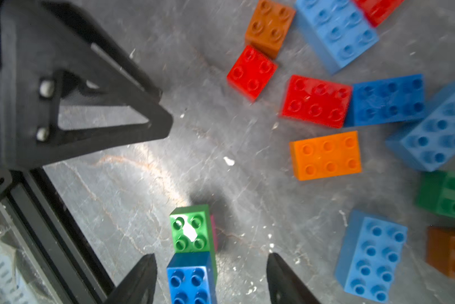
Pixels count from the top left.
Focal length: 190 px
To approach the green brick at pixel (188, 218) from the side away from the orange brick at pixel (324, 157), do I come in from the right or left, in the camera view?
Left
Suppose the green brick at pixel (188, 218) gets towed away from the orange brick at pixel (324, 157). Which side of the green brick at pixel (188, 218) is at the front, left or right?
Left
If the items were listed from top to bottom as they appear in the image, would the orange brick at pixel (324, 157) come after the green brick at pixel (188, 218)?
No
